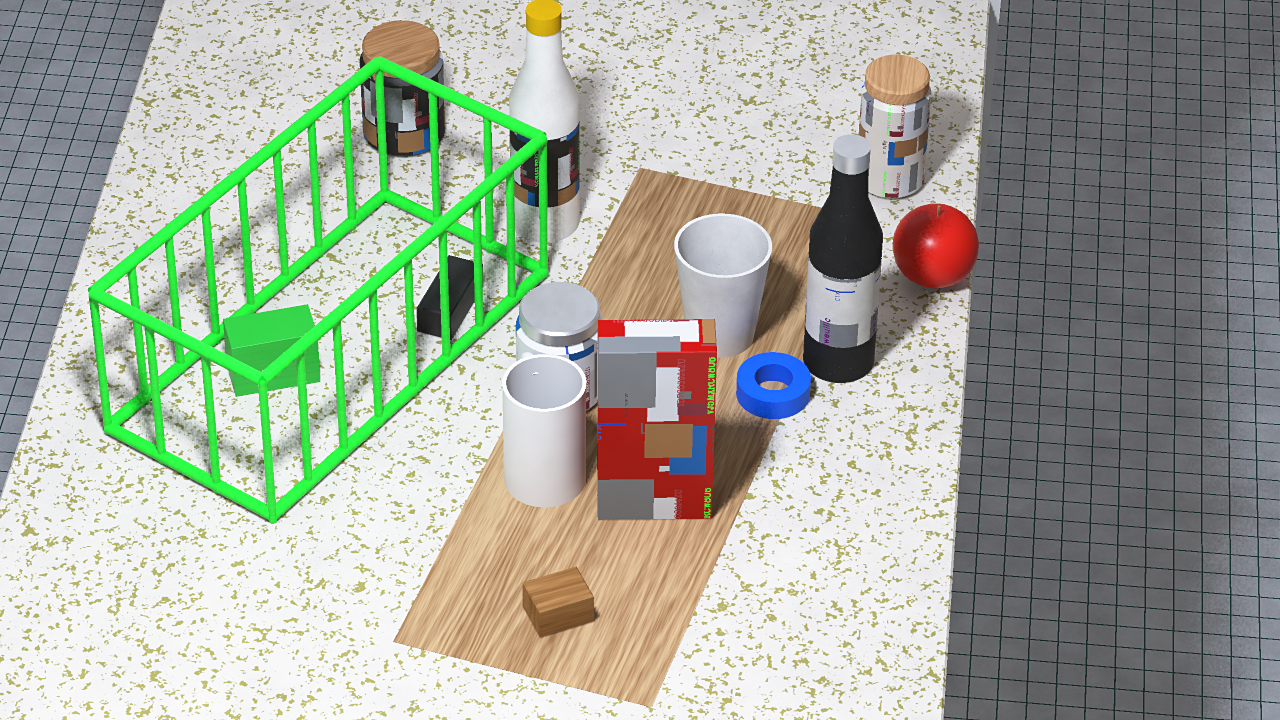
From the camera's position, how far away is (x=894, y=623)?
296.6 centimetres

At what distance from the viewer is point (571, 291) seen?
10.193ft

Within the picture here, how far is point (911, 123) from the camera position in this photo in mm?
3285

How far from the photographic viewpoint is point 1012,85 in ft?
15.894

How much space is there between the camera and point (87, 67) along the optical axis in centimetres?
485.1

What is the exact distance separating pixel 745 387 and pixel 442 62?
1.444 ft

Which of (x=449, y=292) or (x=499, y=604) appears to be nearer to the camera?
(x=499, y=604)

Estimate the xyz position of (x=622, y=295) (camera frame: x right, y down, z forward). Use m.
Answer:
(-0.015, -0.055, 3.247)

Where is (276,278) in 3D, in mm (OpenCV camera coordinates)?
(-311, -70, 3241)

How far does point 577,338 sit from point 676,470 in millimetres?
148

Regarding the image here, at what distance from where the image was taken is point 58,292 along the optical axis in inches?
178.39

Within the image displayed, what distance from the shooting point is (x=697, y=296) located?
314.1 centimetres

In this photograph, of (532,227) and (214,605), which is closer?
(214,605)

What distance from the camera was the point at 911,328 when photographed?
10.567 ft

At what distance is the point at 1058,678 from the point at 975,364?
19.79 inches

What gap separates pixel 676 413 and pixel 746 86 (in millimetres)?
577

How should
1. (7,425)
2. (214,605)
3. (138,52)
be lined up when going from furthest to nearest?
(138,52)
(7,425)
(214,605)
